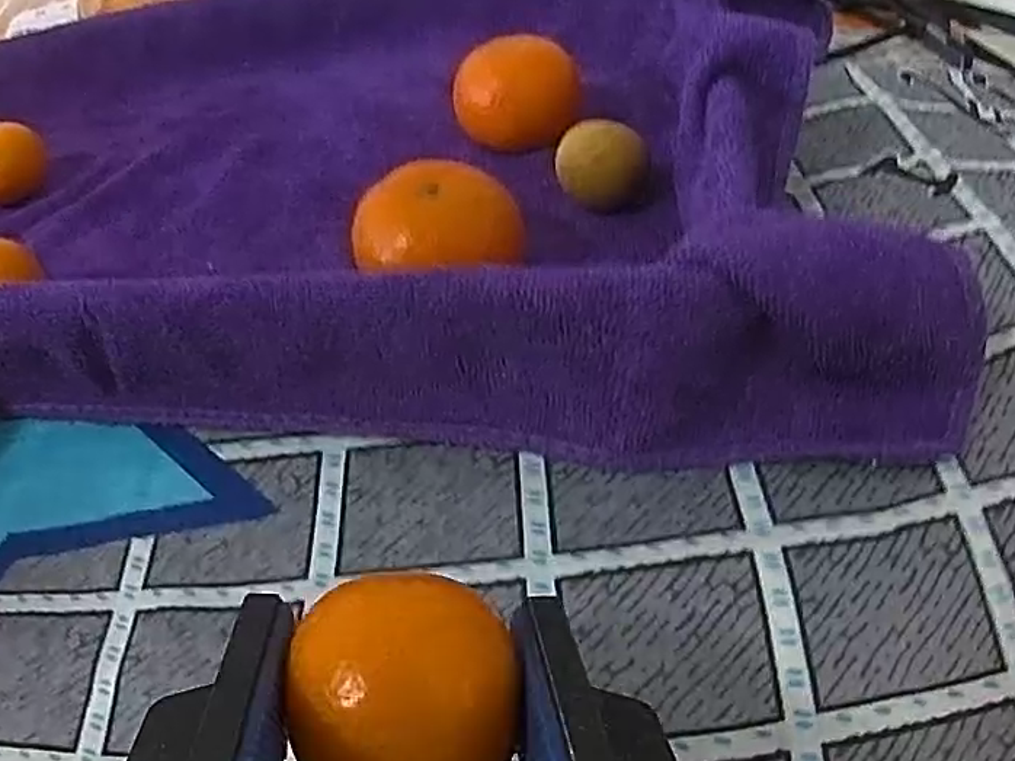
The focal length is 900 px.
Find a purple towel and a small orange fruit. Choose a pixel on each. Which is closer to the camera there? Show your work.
Purple towel: pixel (218, 136), depth ≈ 31.2 cm
Small orange fruit: pixel (516, 89), depth ≈ 25.1 cm
Depths: 25.1 < 31.2
Closer: small orange fruit
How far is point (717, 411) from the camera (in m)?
0.167
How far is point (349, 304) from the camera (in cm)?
17.8
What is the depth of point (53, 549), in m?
0.193
